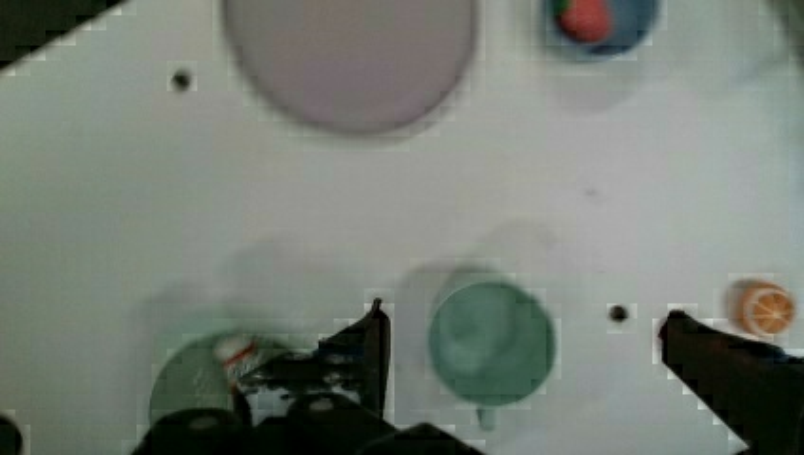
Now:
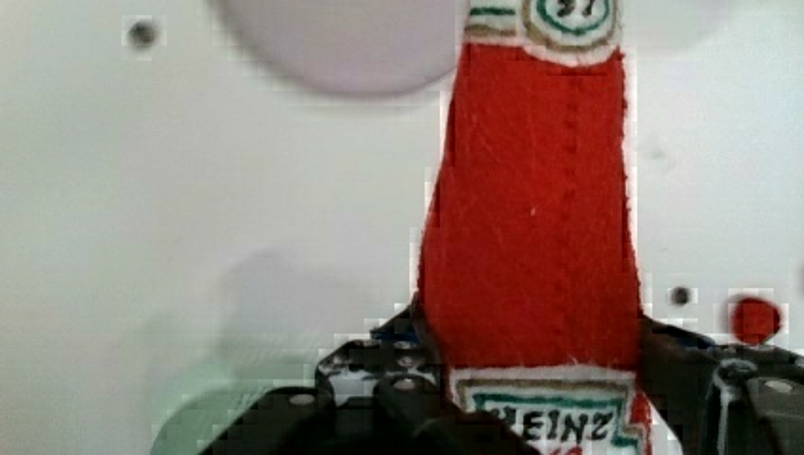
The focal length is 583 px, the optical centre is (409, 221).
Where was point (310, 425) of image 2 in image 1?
on the gripper
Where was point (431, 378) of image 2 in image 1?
on the gripper
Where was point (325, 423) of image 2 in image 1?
on the gripper
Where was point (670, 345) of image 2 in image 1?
on the gripper
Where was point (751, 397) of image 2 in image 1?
on the gripper
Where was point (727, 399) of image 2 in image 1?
on the gripper
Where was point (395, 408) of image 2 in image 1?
on the gripper
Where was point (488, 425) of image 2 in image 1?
on the gripper
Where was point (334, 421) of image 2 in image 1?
on the gripper
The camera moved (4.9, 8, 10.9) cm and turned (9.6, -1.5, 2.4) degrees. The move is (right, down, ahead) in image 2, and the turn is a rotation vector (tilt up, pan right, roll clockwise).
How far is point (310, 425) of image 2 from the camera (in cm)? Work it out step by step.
Same point in image 1: it moves with the camera, so can't triangulate
Depth ≈ 9.6 cm
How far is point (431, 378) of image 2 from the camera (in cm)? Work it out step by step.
Same point in image 1: it moves with the camera, so can't triangulate
Depth ≈ 11.4 cm
